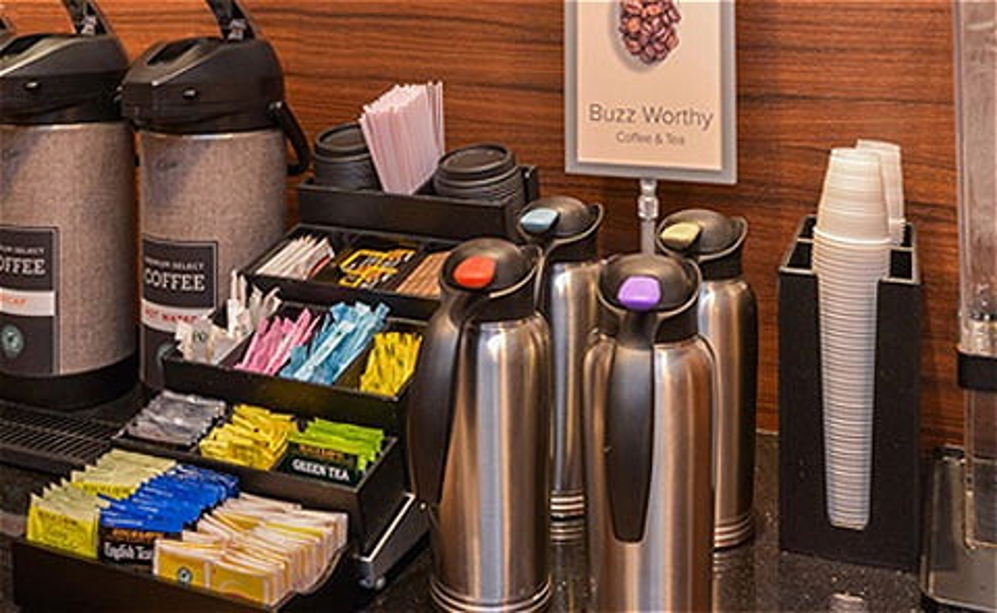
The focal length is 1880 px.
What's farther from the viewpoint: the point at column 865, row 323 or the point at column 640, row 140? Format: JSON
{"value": "point at column 640, row 140"}

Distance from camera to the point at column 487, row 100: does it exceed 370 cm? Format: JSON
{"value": false}

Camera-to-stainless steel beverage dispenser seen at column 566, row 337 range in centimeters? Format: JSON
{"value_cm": 162}

